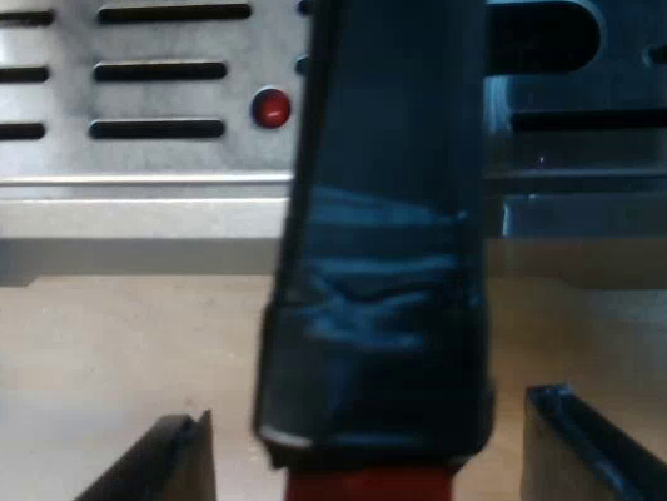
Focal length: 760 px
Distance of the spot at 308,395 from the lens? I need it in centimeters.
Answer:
8.8 cm
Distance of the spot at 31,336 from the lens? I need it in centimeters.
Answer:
26.3 cm
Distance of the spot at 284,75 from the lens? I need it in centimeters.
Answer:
20.4 cm
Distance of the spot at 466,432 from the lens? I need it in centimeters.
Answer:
8.6 cm
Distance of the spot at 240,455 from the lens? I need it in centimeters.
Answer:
24.7 cm
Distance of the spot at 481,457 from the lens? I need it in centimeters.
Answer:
23.7 cm
